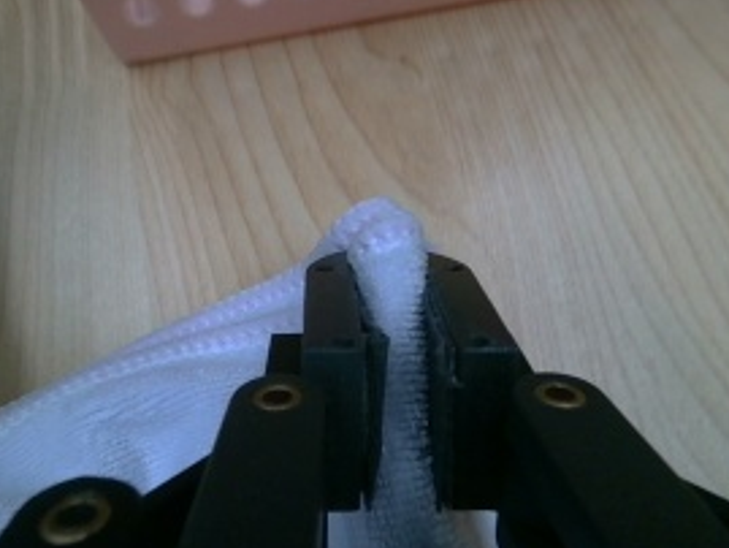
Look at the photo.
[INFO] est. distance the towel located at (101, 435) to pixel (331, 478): 6 cm
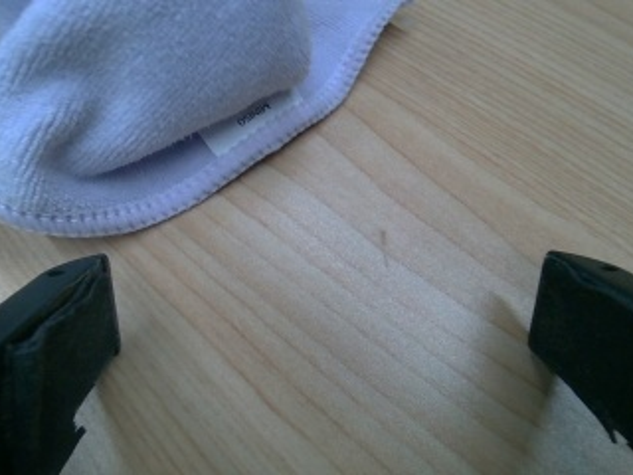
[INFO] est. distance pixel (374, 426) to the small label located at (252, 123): 9 cm
